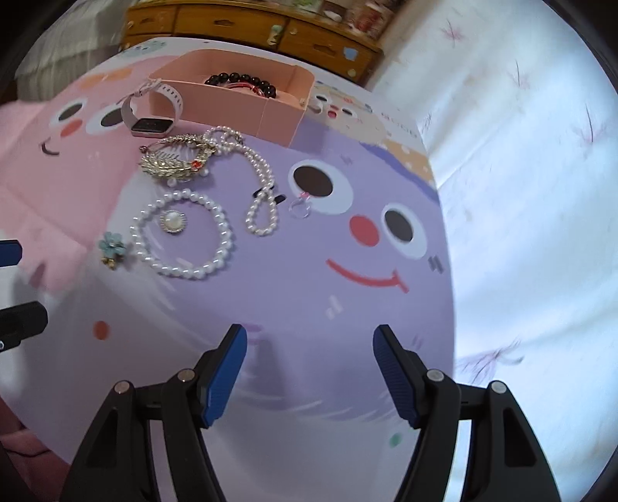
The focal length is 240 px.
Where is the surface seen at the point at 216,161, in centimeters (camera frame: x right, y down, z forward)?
(-8.2, -9.2, 18.2)

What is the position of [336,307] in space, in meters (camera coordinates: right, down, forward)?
(0.019, 0.031, 0.173)

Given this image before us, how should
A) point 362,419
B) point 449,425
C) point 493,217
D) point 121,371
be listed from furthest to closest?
1. point 493,217
2. point 362,419
3. point 121,371
4. point 449,425

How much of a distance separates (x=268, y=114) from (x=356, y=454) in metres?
0.296

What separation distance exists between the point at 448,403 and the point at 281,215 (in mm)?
168

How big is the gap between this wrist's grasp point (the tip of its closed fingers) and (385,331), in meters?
0.043

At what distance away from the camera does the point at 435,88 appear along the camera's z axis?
35.6 centimetres

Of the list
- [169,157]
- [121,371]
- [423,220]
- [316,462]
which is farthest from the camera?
[423,220]

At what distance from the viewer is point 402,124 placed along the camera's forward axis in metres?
0.372

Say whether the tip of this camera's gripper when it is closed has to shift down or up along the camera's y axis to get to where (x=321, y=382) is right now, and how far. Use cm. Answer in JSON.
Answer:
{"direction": "down", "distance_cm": 4.3}

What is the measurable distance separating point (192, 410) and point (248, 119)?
0.757 ft

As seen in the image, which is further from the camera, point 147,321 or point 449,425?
point 147,321

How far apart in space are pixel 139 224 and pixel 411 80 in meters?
0.589

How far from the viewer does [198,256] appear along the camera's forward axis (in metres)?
0.148

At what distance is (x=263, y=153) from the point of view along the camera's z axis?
0.206 metres

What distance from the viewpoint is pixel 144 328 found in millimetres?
117

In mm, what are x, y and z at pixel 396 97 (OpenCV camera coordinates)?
(206, -403, 431)

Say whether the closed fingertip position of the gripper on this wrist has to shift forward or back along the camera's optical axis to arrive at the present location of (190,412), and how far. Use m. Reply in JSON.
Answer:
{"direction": "back", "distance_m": 0.074}

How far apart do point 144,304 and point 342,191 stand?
0.196m

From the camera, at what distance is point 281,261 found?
17.0cm

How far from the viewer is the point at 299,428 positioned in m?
0.129

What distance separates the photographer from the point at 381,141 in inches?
11.87

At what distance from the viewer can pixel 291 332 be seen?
153mm

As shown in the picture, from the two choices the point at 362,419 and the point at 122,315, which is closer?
the point at 122,315

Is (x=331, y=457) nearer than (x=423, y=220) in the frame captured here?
Yes

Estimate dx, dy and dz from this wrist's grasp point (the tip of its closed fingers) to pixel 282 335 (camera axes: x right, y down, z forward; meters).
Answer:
(-0.019, 0.009, 0.021)

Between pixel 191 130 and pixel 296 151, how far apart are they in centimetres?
11.2
